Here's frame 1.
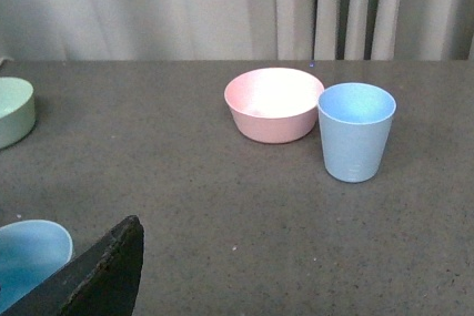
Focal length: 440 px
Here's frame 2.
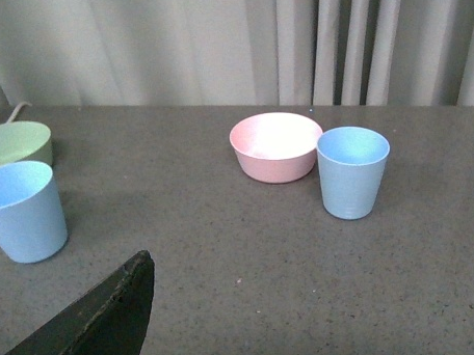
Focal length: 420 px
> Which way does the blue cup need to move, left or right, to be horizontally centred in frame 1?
Left.
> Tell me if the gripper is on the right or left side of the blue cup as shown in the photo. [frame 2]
Right.
